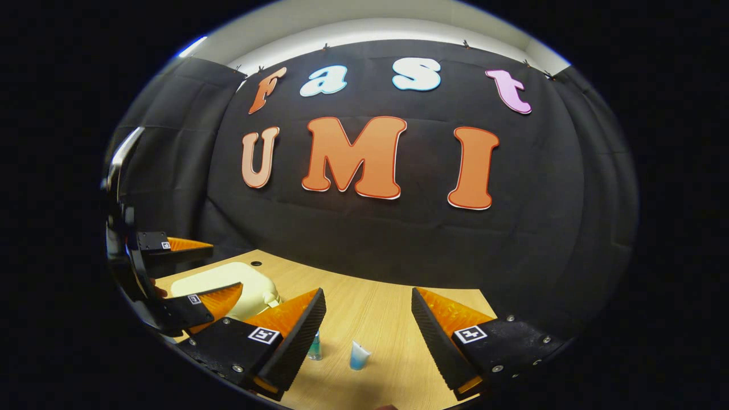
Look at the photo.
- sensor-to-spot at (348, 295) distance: 566 mm
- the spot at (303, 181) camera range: 646 mm
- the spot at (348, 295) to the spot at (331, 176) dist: 470 mm
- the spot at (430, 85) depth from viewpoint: 469 mm
